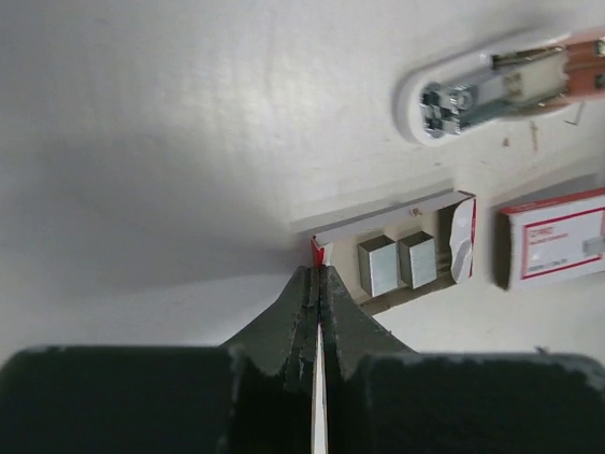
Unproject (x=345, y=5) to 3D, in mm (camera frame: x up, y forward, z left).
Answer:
(70, 132, -14)

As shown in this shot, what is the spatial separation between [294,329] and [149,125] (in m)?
0.07

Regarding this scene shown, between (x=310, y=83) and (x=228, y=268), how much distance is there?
0.220ft

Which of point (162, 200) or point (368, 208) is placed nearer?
point (162, 200)

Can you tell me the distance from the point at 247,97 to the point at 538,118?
0.421ft

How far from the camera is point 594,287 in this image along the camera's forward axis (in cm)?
23.1

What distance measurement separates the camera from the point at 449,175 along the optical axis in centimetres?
16.8

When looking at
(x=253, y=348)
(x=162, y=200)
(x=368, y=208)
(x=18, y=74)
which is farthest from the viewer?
(x=368, y=208)

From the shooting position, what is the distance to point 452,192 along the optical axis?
17.1 cm

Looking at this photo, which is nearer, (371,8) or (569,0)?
(371,8)

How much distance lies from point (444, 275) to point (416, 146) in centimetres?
5.5

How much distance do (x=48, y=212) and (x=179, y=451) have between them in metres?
0.11

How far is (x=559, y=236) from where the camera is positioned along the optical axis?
0.18m

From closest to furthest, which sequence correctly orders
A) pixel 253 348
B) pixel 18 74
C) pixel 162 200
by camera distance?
pixel 253 348
pixel 18 74
pixel 162 200

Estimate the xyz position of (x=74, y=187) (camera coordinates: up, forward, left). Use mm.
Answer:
(11, 120, 64)

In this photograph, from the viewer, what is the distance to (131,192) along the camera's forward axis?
0.413 ft

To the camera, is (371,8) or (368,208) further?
(368,208)

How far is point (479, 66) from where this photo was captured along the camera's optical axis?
0.491 ft

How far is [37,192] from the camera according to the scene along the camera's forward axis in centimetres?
11.7

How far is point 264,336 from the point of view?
0.08m

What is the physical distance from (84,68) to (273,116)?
0.176 ft

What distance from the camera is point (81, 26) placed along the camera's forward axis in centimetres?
10.9

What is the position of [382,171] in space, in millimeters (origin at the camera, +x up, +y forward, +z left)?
(21, 156, -30)
